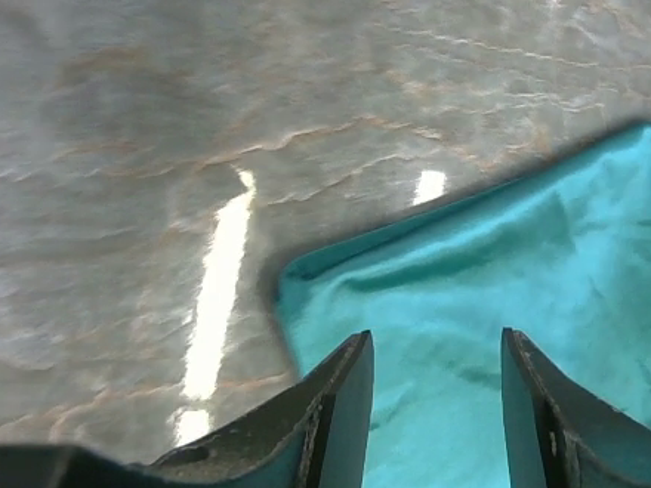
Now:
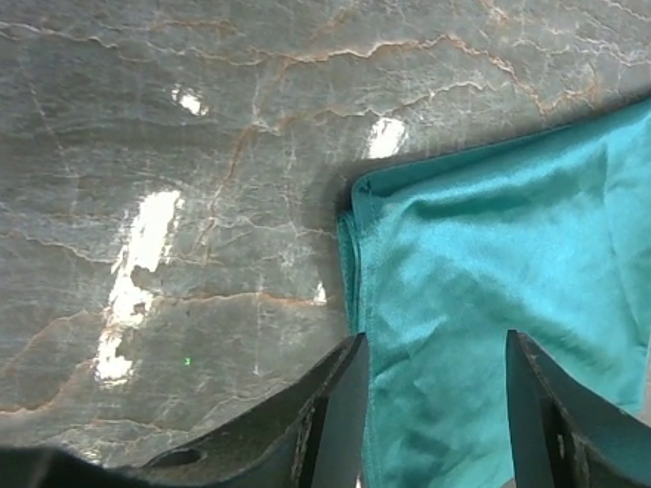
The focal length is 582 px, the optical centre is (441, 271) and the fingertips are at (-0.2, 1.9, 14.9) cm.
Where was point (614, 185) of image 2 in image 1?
[583, 229]
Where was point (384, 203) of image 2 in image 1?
[310, 286]
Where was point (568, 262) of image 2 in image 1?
[547, 312]
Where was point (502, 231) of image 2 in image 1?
[458, 291]
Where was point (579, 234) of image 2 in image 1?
[552, 282]
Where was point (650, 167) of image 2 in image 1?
[621, 206]
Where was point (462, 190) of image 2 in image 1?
[393, 261]
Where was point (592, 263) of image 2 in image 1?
[576, 310]
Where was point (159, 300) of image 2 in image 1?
[102, 397]
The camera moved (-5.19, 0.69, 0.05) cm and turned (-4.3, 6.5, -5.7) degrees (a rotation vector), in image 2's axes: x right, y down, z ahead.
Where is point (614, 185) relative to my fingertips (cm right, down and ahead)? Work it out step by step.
In image 1: (583, 229)
Lens distortion: small
Without the rotation = (583, 229) rotated by (4.3, -6.5, 5.7) degrees = (521, 197)
Disparity in x = 521 - 614 = -93 px
Pixels from centre = 521 - 441 = 80 px
Depth = (focal length * move right - pixels from centre * move ahead) / disparity = (582 * (-5.19) - 80 * 0.05) / (-93) = (-3020.58 - 4) / (-93) = -3024.58 / (-93) = 32.5 cm
Right of the camera = (x - centre x) * depth / focal length = (614 - 441) * 32.5 / 582 = 9.7 cm
Down from the camera = (y - centre y) * depth / focal length = (185 - 271) * 32.5 / 582 = -4.8 cm
From the fingertips = (right, down, depth) - fingertips = (9.7, -4.8, 32.5) - (-0.2, 1.9, 14.9) = (9.9, -6.7, 17.6) cm
Would the fingertips close on that exact spot? no
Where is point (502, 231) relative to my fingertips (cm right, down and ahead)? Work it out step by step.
In image 1: (458, 291)
Lens distortion: small
Without the rotation = (458, 291) rotated by (4.3, -6.5, 5.7) degrees = (392, 246)
Disparity in x = 392 - 502 = -110 px
Pixels from centre = 392 - 441 = -49 px
Depth = (focal length * move right - pixels from centre * move ahead) / disparity = (582 * (-5.19) - (-49) * 0.05) / (-110) = (-3020.58 - (-2.45)) / (-110) = -3018.13 / (-110) = 27.4 cm
Right of the camera = (x - centre x) * depth / focal length = (502 - 441) * 27.4 / 582 = 2.9 cm
Down from the camera = (y - centre y) * depth / focal length = (231 - 271) * 27.4 / 582 = -1.9 cm
From the fingertips = (right, down, depth) - fingertips = (2.9, -1.9, 27.4) - (-0.2, 1.9, 14.9) = (3.1, -3.8, 12.5) cm
Would the fingertips close on that exact spot? no
